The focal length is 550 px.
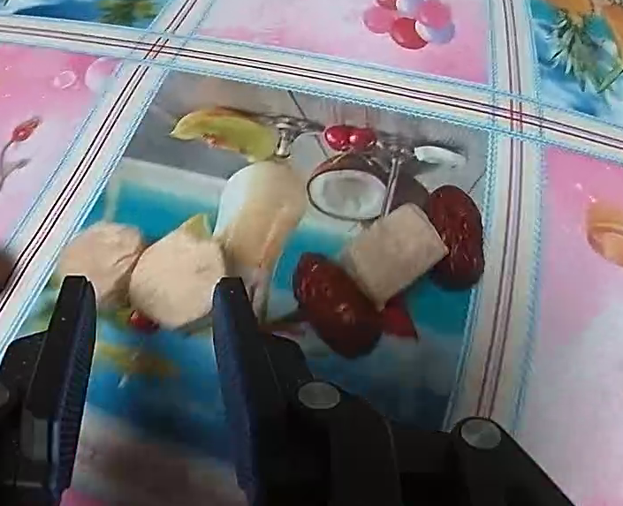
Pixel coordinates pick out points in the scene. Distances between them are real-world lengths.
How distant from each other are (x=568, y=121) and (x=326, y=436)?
16.5 cm

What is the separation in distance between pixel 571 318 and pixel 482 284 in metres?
0.032

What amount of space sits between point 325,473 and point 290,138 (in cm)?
12.9

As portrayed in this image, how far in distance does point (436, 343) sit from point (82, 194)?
0.399ft

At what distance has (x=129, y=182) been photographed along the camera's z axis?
17.2cm

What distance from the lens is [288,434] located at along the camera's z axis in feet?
0.272

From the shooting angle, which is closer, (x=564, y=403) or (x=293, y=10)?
(x=564, y=403)

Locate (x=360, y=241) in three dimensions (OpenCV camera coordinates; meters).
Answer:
(0.013, -0.003, 0.140)

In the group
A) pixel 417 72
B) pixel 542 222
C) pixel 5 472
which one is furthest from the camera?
pixel 417 72

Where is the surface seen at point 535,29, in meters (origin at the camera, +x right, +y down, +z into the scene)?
(0.107, -0.092, 0.218)

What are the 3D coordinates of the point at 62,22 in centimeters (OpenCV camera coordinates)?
(-11.2, -10.6, 21.4)

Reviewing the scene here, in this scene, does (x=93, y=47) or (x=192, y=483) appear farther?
(x=93, y=47)

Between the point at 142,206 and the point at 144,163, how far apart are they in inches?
0.68

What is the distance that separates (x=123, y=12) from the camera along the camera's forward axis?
8.56 inches

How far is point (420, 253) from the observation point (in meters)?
0.135

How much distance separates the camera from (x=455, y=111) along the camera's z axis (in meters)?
0.191

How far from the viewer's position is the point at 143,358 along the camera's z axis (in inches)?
5.65

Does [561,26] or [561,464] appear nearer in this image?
[561,464]

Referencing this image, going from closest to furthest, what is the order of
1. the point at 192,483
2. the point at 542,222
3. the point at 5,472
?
the point at 5,472 → the point at 192,483 → the point at 542,222

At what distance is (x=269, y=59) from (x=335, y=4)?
47 mm

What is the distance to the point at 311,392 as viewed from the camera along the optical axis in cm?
8.9

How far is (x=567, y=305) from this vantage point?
156mm

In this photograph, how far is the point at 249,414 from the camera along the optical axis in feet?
0.274
